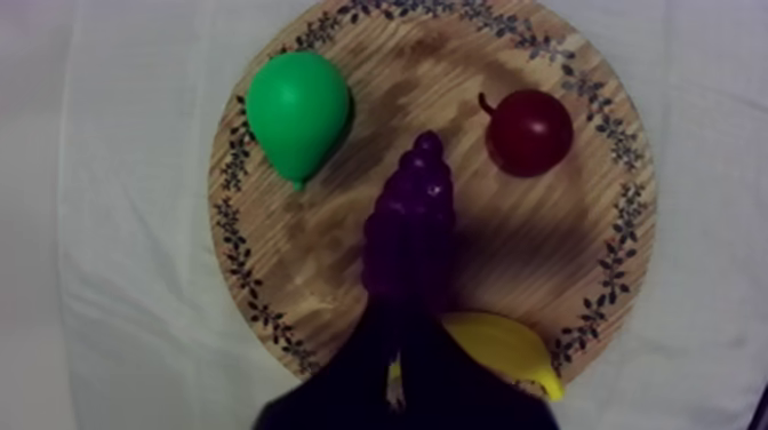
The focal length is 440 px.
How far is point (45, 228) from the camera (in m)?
0.400
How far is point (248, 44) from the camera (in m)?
0.321
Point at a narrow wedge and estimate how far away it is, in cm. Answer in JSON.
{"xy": [503, 349], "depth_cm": 26.5}
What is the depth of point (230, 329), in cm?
36.0
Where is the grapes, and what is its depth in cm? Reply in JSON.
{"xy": [412, 217], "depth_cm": 24.9}
